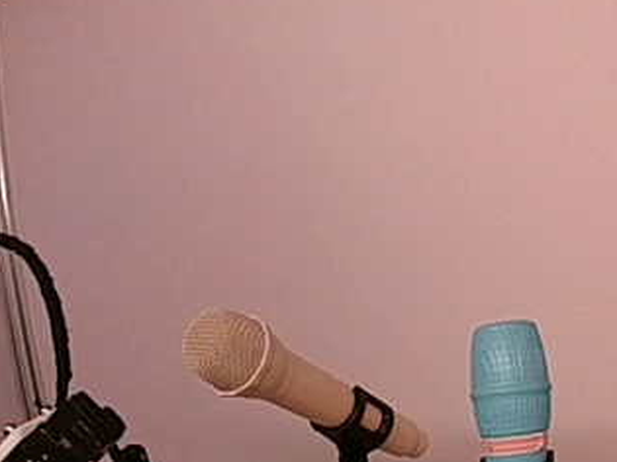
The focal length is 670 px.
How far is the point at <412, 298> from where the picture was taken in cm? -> 70.1 cm
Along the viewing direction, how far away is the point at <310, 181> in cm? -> 74.4 cm
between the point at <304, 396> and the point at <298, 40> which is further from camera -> the point at <298, 40>
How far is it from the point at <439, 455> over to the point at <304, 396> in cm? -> 35.6 cm
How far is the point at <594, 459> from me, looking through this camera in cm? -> 61.9 cm
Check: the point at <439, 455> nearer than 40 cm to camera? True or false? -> false
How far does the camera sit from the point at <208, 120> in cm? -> 79.7 cm
